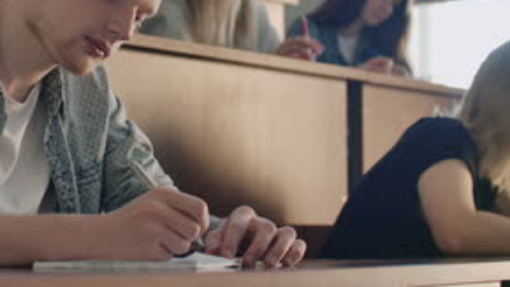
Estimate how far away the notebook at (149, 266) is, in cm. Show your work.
Opposite edges: (34, 262), (240, 261)
True size ≈ 19.3 cm
Size in the image = √((240 - 34)² + (262 - 261)²) = 206 px
Focal length ≈ 1640 px
Distance = focal length · true size / size in the image = 1640 · 19.3 / 206 = 153.7 cm
